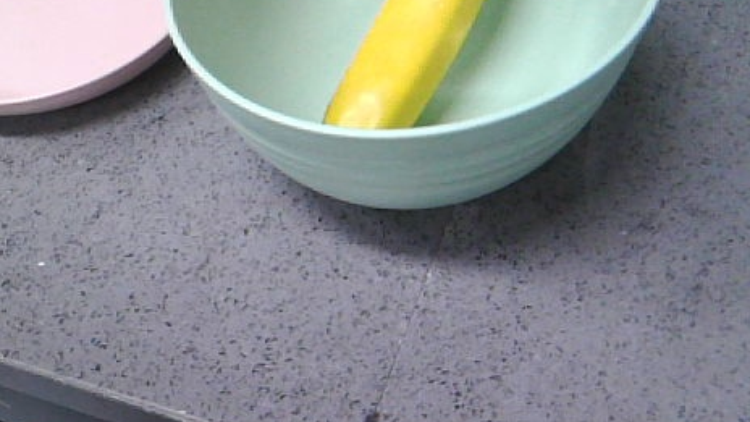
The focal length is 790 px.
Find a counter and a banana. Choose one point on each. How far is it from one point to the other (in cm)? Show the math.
Counter: at (404, 329), depth ~ 33.3 cm
Banana: at (422, 18), depth ~ 34.3 cm
Difference across the image ~ 13.3 cm
Depth difference = 34.3 - 33.3 = 1.0 cm
Straight-line distance = sqrt(difference across the image**2 + depth difference**2) = sqrt(13.3**2 + 1.0**2) = 13.3 cm
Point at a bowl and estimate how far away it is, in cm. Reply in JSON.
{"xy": [479, 135], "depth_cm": 26.5}
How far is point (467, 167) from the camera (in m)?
0.284
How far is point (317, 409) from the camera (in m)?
0.319
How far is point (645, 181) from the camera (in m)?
0.357
